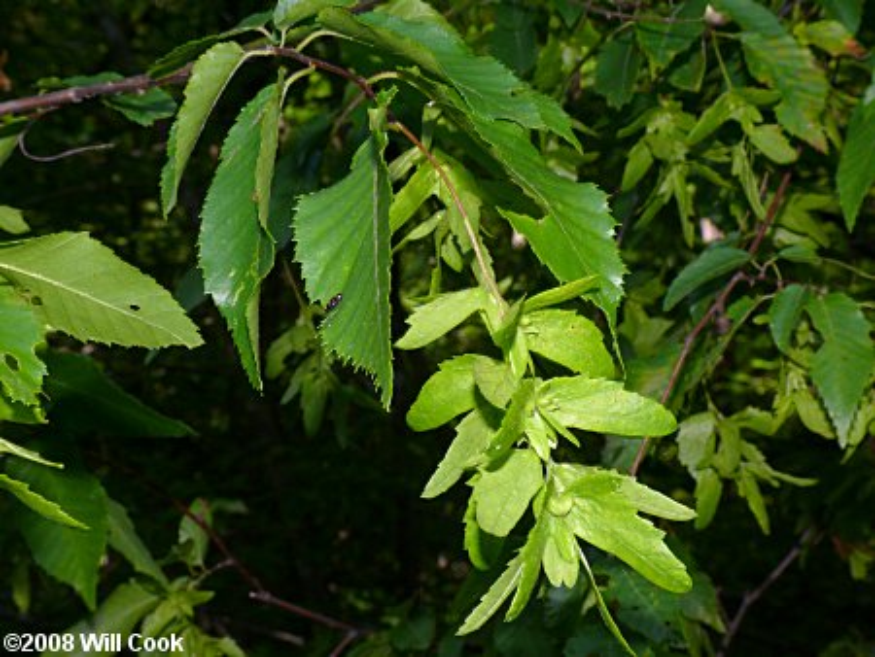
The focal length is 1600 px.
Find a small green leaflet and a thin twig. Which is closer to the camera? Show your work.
Small green leaflet: pixel (242, 224), depth ≈ 39.2 cm
Thin twig: pixel (714, 311), depth ≈ 59.1 cm
Comparison: 39.2 < 59.1
Closer to the camera: small green leaflet
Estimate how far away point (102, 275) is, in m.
0.41
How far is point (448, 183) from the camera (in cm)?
40.2
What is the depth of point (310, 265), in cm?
38.4
